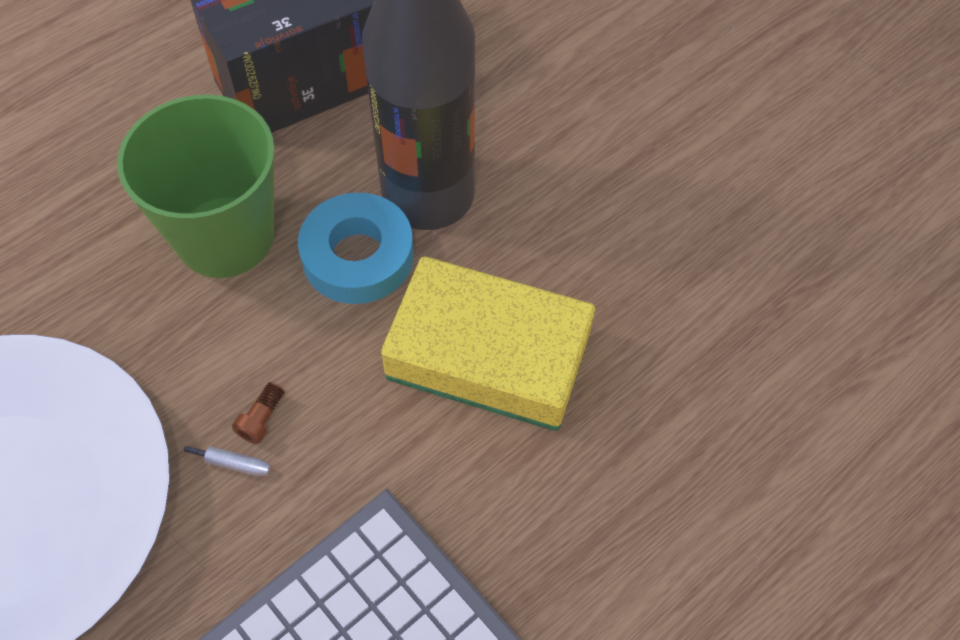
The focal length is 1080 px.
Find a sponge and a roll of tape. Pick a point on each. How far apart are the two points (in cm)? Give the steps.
Sponge: at (488, 342), depth ≈ 60.0 cm
Roll of tape: at (365, 272), depth ≈ 64.0 cm
Gap across the image ≈ 8.3 cm
Depth gap = 64.0 - 60.0 = 4.0 cm
Distance = √(gap across the image² + depth gap²) = √(8.3² + 4.0²) = 9.2 cm
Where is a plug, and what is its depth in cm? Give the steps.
Pixel: (232, 460)
Opposite edges: (184, 448), (270, 470)
Apparent size = √((270 - 184)² + (470 - 448)²) = 89 px
Real size ≈ 5.1 cm
Depth = focal length × real size / apparent size = 1080 × 5.1 / 89 = 61.9 cm
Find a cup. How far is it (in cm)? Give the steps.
Pixel: (203, 176)
Opposite edges: (195, 95), (195, 271)
Apparent size = 271 - 95 = 176 px
Real size ≈ 10.3 cm
Depth = focal length × real size / apparent size = 1080 × 10.3 / 176 = 63.2 cm
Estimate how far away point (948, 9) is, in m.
0.77
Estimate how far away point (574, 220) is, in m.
0.68
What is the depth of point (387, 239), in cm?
65.2
